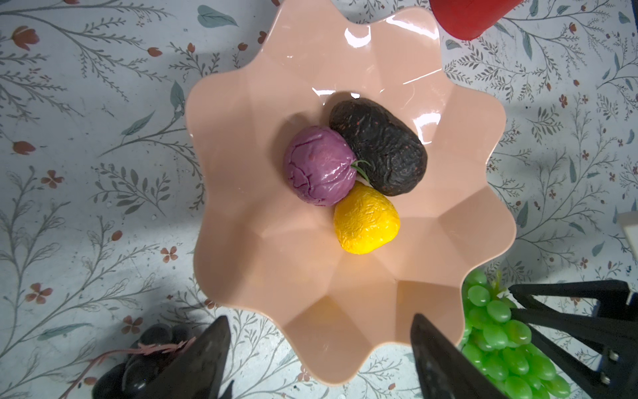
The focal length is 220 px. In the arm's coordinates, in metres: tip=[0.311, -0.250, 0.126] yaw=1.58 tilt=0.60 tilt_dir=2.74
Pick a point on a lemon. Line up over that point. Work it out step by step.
Lemon: at (366, 216)
Where the gripper would land: (289, 280)
Error right in the picture ≈ 0.053 m
Error up in the picture ≈ 0.045 m
Picture right, in the arm's axes = (cos(yaw), sin(yaw)) = (cos(1.58), sin(1.58)) = (-0.009, 1.000)
Picture up, in the arm's axes = (-sin(yaw), cos(yaw)) = (-1.000, -0.009)
Move = error right × picture right + error up × picture up = 0.053 × (-0.009, 1.000) + 0.045 × (-1.000, -0.009) = (-0.045, 0.053) m
New position = tip + move = (0.311, -0.250) + (-0.045, 0.053) = (0.266, -0.197) m
Length of the move = √((-0.045)² + 0.053²) = 0.070 m
Lined up before moving (within 0.02 m)? 0.070 ≥ 0.02, so no
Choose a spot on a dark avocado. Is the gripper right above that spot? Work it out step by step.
Dark avocado: at (384, 143)
Where the gripper would land: (289, 280)
Error right in the picture ≈ 0.066 m
Error up in the picture ≈ 0.095 m
Picture right, in the arm's axes = (cos(yaw), sin(yaw)) = (cos(1.58), sin(1.58)) = (-0.009, 1.000)
Picture up, in the arm's axes = (-sin(yaw), cos(yaw)) = (-1.000, -0.009)
Move = error right × picture right + error up × picture up = 0.066 × (-0.009, 1.000) + 0.095 × (-1.000, -0.009) = (-0.096, 0.065) m
New position = tip + move = (0.311, -0.250) + (-0.096, 0.065) = (0.215, -0.185) m
Length of the move = √((-0.096)² + 0.065²) = 0.116 m
Lined up (within 0.02 m)? 0.116 ≥ 0.02, so no
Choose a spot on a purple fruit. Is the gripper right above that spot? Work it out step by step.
Purple fruit: at (320, 157)
Where the gripper would land: (289, 280)
Error right in the picture ≈ 0.016 m
Error up in the picture ≈ 0.083 m
Picture right, in the arm's axes = (cos(yaw), sin(yaw)) = (cos(1.58), sin(1.58)) = (-0.009, 1.000)
Picture up, in the arm's axes = (-sin(yaw), cos(yaw)) = (-1.000, -0.009)
Move = error right × picture right + error up × picture up = 0.016 × (-0.009, 1.000) + 0.083 × (-1.000, -0.009) = (-0.083, 0.015) m
New position = tip + move = (0.311, -0.250) + (-0.083, 0.015) = (0.228, -0.235) m
Length of the move = √((-0.083)² + 0.015²) = 0.084 m
Lined up (within 0.02 m)? 0.084 ≥ 0.02, so no
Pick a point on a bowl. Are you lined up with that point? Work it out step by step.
Bowl: at (342, 301)
Where the gripper would land: (289, 280)
Error right in the picture ≈ 0.044 m
Error up in the picture ≈ -0.019 m
Picture right, in the arm's axes = (cos(yaw), sin(yaw)) = (cos(1.58), sin(1.58)) = (-0.009, 1.000)
Picture up, in the arm's axes = (-sin(yaw), cos(yaw)) = (-1.000, -0.009)
Move = error right × picture right + error up × picture up = 0.044 × (-0.009, 1.000) + (-0.019) × (-1.000, -0.009) = (0.019, 0.044) m
New position = tip + move = (0.311, -0.250) + (0.019, 0.044) = (0.330, -0.206) m
Length of the move = √(0.019² + 0.044²) = 0.048 m
Lined up (within 0.02 m)? 0.048 ≥ 0.02, so no
